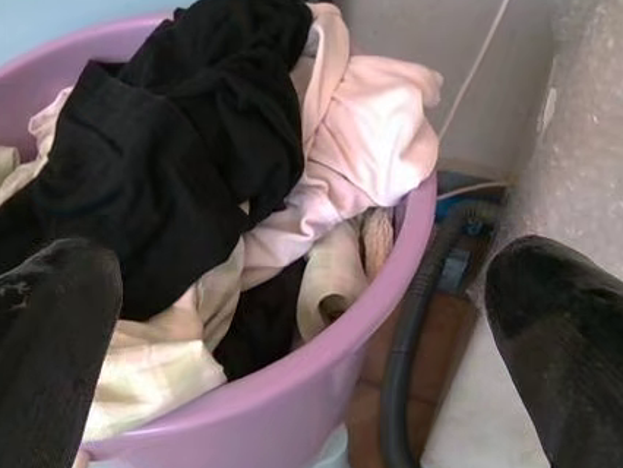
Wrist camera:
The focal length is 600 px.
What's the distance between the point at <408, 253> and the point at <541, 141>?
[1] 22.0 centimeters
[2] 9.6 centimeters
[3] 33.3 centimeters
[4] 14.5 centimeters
2
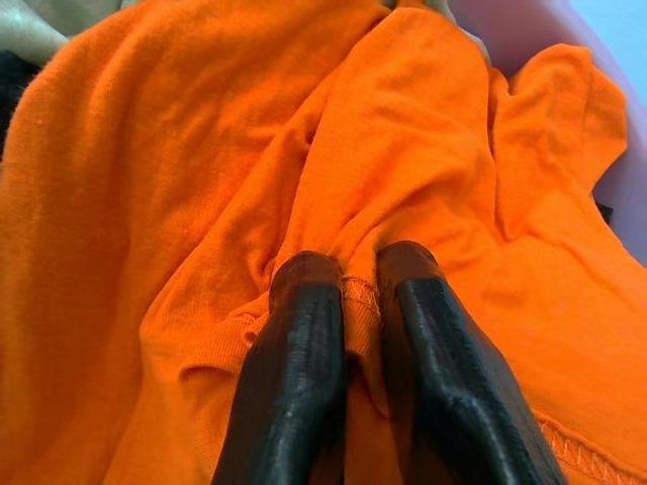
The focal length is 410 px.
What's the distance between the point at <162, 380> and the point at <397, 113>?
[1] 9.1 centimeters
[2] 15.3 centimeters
1
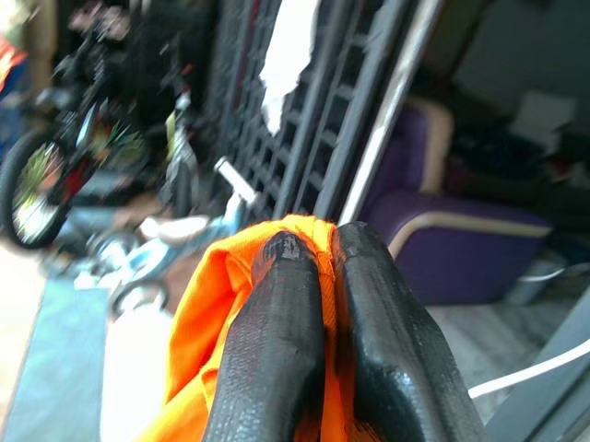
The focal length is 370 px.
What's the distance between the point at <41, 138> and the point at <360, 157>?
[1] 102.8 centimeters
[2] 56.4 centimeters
1
